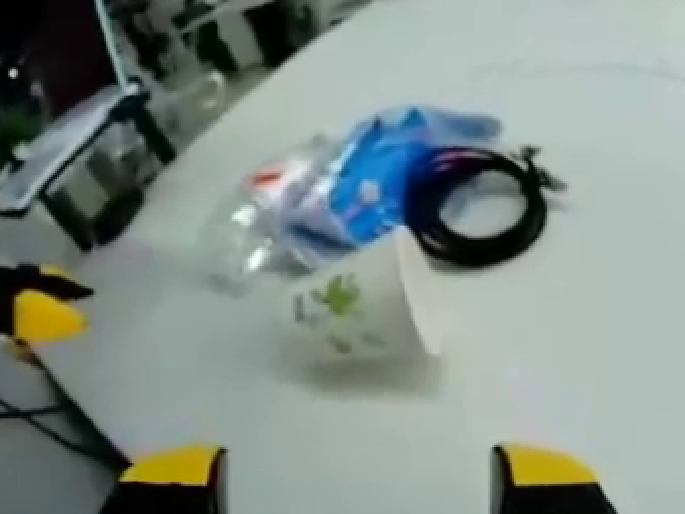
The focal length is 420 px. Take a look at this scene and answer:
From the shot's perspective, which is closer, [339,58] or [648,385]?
[648,385]

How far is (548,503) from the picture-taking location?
7.0cm

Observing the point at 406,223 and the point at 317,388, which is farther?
the point at 406,223

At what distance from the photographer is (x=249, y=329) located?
307 millimetres

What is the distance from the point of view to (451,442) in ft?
0.638

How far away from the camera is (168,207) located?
20.65 inches

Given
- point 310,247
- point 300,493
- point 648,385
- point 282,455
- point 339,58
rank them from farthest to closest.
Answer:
point 339,58 > point 310,247 > point 282,455 > point 300,493 > point 648,385

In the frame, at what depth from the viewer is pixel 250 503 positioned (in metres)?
0.206

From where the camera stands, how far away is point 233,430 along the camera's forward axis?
0.247m

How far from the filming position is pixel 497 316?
237 millimetres

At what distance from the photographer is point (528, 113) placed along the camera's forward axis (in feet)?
1.237

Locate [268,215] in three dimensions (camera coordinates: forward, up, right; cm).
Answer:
(34.8, 3.5, -6.2)

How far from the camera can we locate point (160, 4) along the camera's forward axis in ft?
11.784

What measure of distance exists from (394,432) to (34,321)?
0.220 m

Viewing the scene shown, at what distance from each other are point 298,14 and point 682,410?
3.845 metres

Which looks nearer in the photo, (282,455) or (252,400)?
(282,455)

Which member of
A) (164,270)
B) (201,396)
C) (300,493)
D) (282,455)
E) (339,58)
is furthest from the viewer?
(339,58)

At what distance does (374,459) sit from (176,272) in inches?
11.39

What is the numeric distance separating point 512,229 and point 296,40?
3.740m

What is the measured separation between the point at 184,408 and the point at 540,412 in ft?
0.773

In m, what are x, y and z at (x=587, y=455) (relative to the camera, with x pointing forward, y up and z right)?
(0.159, -0.096, 0.118)

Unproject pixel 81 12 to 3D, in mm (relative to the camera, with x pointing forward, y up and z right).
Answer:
(475, 384, -408)

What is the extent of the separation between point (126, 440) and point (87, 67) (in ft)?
1.886
